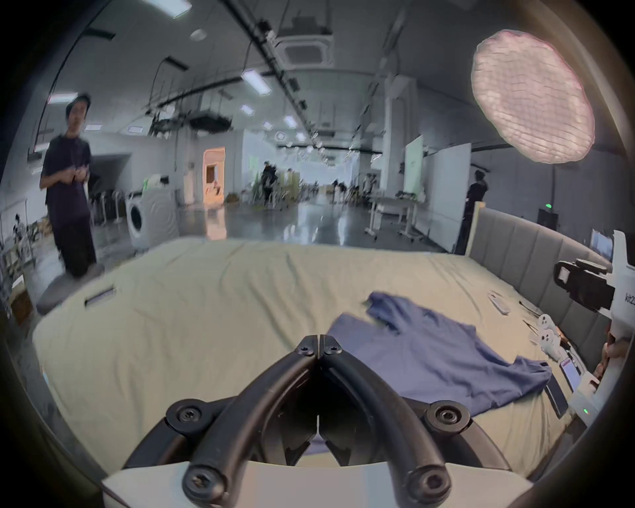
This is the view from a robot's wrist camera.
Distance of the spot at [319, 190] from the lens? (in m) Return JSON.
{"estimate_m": 6.72}

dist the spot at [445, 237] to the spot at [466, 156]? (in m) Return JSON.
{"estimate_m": 1.37}

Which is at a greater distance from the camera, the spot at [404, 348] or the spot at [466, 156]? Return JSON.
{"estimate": "spot at [466, 156]"}

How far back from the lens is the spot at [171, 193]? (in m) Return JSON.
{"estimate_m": 1.97}

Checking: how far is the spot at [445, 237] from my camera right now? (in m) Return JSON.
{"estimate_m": 2.67}

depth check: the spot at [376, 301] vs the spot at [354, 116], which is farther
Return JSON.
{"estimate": "spot at [354, 116]"}

